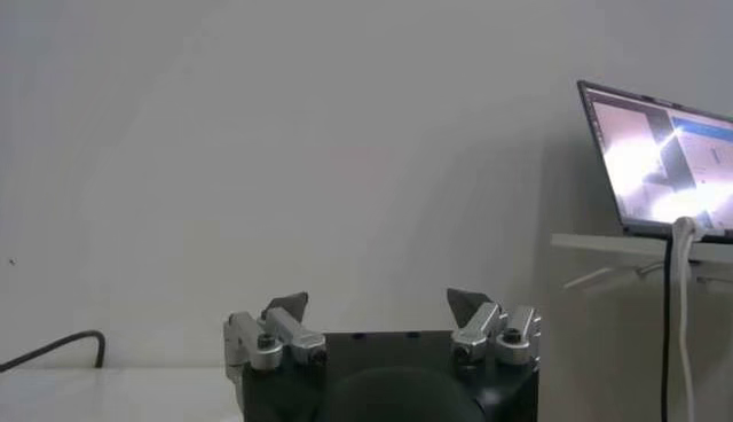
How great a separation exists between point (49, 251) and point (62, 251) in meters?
0.014

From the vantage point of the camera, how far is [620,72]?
0.673 m

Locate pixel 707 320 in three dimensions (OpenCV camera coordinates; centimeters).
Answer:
(56.4, 17.1, 62.3)

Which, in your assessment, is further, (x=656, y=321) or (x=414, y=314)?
(x=656, y=321)

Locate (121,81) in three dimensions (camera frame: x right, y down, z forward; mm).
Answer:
(-325, -178, 491)

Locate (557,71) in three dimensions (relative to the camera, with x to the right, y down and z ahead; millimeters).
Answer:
(321, -249, 639)

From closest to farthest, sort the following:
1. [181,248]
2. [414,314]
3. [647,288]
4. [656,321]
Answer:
[647,288] → [181,248] → [414,314] → [656,321]

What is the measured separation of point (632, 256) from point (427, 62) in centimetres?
38.9

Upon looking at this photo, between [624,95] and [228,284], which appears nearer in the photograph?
[228,284]

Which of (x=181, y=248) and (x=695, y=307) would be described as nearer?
(x=181, y=248)

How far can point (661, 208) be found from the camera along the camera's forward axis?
52.0 centimetres

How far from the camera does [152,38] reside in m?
0.497

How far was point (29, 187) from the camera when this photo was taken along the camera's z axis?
1.546 feet

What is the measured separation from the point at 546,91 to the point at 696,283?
0.362 m

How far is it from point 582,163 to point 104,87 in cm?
73.7

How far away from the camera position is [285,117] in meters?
0.537

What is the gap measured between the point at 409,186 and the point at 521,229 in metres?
0.206

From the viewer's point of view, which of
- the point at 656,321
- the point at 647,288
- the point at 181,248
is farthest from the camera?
the point at 656,321

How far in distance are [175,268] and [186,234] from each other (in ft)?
0.157

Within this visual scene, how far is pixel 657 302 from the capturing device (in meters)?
0.663

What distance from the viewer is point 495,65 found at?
24.05 inches

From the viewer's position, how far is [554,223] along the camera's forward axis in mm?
635

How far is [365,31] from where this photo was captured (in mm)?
560
